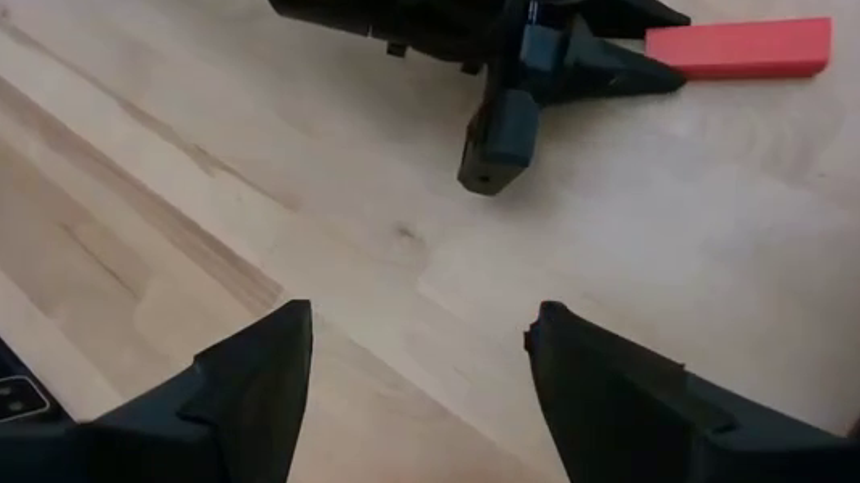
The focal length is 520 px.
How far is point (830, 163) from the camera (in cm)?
24.0
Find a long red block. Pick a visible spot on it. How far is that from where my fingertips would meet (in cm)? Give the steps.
Where the fingertips would meet: pixel (428, 318), depth ~ 10.9 cm
Long red block: pixel (780, 49), depth ~ 24.2 cm
Forward = object depth - fingertip depth = 24.2 - 10.9 = 13.3 cm
Right of the fingertips ~ 17.9 cm
Down from the fingertips ~ -10.3 cm
Distance = sqrt(forward**2 + right**2 + down**2) = sqrt(13.3**2 + 17.9**2 + (-10.3)**2) = 24.6 cm
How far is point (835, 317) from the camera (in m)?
0.233
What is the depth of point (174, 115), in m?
0.398
